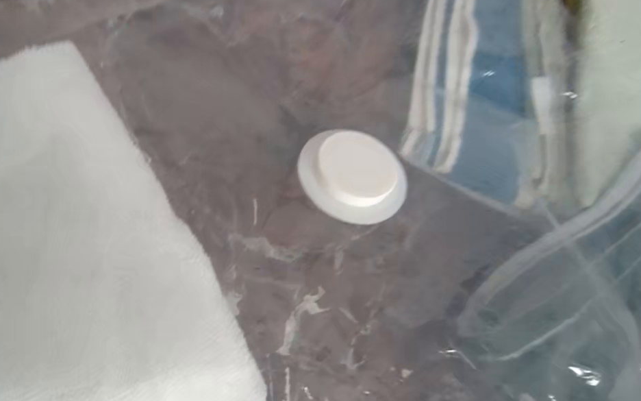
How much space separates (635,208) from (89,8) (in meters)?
0.332

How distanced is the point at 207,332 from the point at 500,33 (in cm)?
26.6

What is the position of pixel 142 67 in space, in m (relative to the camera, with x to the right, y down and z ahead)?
(-0.090, -0.063, 0.223)

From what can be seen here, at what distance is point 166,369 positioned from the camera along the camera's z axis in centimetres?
16.1

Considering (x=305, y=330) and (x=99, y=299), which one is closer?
(x=99, y=299)

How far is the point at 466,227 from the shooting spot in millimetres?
334

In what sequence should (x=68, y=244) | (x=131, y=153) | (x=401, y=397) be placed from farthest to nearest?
(x=401, y=397) → (x=131, y=153) → (x=68, y=244)

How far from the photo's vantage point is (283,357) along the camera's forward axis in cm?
23.5

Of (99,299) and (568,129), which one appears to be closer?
(99,299)

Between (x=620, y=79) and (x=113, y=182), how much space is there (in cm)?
31.7

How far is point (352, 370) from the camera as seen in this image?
258 millimetres

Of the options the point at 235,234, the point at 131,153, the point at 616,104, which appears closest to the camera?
the point at 131,153

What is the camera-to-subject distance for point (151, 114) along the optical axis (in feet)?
0.724

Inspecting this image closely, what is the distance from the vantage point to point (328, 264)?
0.867 ft

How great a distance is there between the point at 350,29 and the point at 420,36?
0.058 metres

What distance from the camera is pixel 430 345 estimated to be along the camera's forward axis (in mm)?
294

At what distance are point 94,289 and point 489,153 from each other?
9.64 inches

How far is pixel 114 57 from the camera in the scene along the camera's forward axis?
0.707 ft

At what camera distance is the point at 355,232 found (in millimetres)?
281

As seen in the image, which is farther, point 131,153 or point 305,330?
point 305,330

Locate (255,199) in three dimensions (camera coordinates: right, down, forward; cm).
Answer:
(-3.6, 0.0, 24.6)

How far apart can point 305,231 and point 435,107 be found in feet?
0.361

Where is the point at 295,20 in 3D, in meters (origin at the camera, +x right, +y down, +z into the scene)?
(-0.018, -0.098, 0.287)
